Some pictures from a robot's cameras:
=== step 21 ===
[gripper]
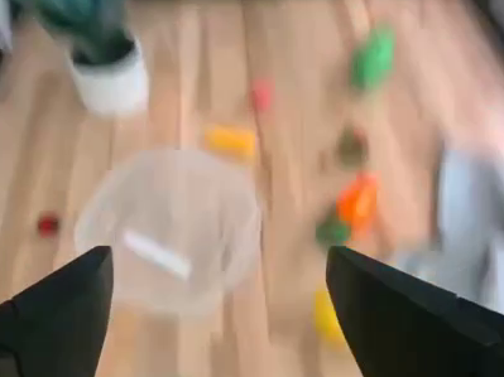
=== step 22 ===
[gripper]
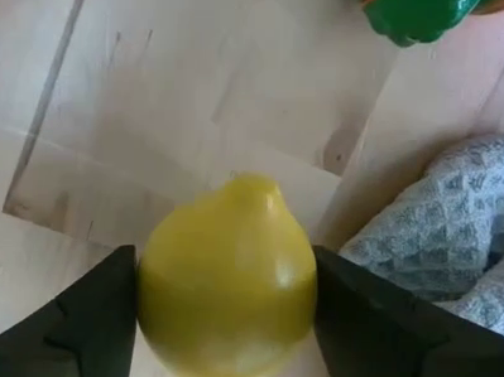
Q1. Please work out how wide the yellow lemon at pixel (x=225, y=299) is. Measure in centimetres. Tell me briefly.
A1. I'd estimate 4.4 cm.

